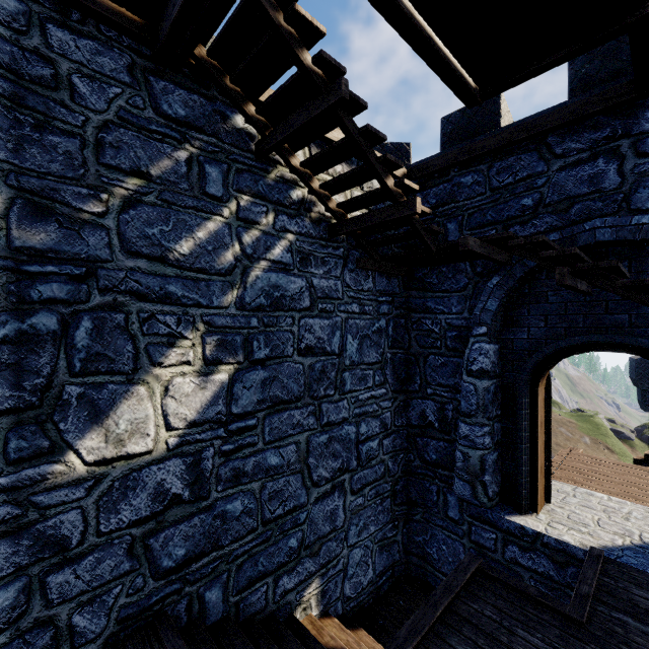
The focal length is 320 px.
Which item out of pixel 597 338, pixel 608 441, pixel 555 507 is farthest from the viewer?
pixel 608 441

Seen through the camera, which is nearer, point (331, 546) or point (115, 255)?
point (115, 255)

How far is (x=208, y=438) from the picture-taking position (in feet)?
12.1

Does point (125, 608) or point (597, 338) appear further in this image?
point (597, 338)

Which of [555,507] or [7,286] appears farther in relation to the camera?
[555,507]

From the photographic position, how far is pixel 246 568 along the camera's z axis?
13.2ft

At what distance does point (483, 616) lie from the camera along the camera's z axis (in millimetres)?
3377

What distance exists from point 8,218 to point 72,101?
3.91ft

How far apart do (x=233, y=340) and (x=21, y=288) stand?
1.93 meters

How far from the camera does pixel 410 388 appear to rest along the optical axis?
627 centimetres

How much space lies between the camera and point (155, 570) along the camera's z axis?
10.9 ft

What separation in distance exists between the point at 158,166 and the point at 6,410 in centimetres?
255

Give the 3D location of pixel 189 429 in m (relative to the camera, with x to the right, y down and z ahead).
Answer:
(-1.48, 1.15, 3.55)

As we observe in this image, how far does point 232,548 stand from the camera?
12.8 feet

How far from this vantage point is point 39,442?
2.70 meters

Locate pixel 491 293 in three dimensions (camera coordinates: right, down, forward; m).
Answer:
(2.68, -0.50, 5.21)

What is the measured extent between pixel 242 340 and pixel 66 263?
1.86 m

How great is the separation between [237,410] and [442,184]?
17.0ft

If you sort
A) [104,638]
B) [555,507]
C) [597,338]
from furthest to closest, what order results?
[555,507]
[597,338]
[104,638]

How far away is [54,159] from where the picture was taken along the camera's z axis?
277cm

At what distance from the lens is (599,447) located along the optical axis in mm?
43656

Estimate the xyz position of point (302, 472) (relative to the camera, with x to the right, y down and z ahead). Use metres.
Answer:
(-0.31, 2.11, 4.65)

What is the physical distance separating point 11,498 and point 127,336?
1502 millimetres
